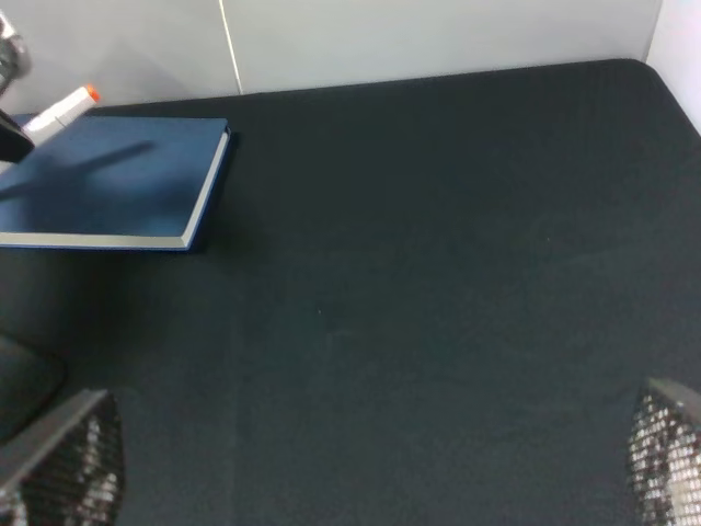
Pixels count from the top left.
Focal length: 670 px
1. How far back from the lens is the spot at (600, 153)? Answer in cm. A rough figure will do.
about 55 cm
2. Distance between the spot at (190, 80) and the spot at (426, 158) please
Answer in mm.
about 242 mm
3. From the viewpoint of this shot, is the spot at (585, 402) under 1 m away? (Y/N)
Y
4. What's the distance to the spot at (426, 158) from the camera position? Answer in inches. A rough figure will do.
about 22 in
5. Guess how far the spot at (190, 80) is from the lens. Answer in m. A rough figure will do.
about 0.63 m
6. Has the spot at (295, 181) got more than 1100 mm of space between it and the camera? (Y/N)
N
